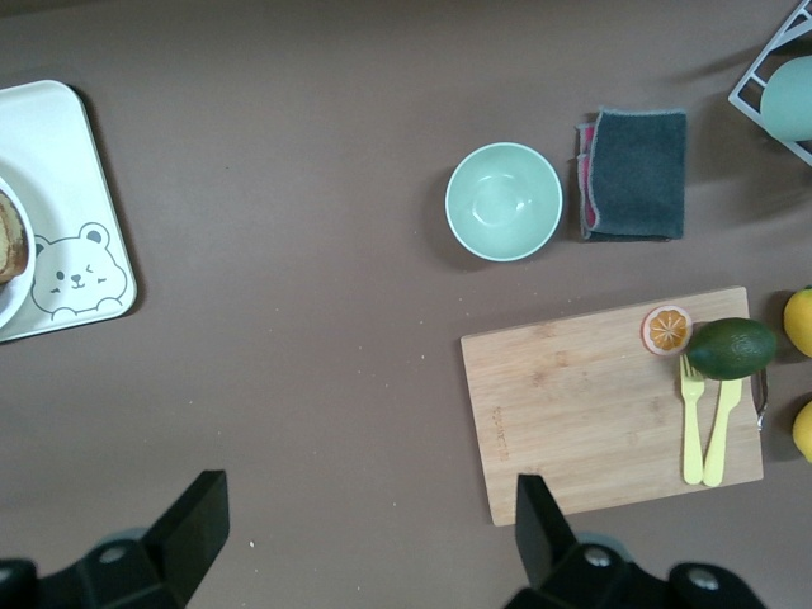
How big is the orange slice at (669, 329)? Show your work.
Real span ≈ 5.6 cm
Endpoints: (642, 329), (692, 329)
Span in the image = 692 - 642 = 50 px
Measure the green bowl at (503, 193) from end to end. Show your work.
Real span ≈ 12.0 cm
Endpoints: (503, 142), (503, 260)
Span in the image = 260 - 142 = 118 px
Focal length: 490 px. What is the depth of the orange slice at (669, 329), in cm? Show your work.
Distance from the camera = focal length × real span / span in the image = 490 × 5.6 / 50 = 54.9 cm
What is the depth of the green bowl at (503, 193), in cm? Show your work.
Distance from the camera = focal length × real span / span in the image = 490 × 12.0 / 118 = 49.8 cm
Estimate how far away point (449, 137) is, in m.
0.55
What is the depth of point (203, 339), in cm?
57.9
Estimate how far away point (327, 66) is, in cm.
53.7
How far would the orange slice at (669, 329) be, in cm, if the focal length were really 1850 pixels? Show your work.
Distance from the camera = focal length × real span / span in the image = 1850 × 5.6 / 50 = 207.2 cm
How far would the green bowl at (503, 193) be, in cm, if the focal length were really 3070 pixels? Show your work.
Distance from the camera = focal length × real span / span in the image = 3070 × 12.0 / 118 = 312.2 cm
